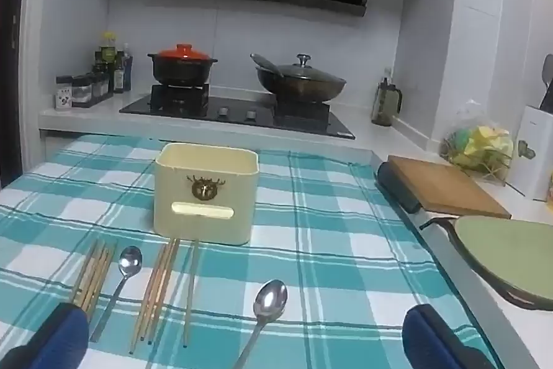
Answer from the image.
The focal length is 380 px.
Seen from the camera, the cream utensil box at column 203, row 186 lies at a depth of 57.0 cm.
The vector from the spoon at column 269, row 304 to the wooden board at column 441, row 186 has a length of 52.2 cm.
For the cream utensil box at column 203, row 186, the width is 15.6 cm.
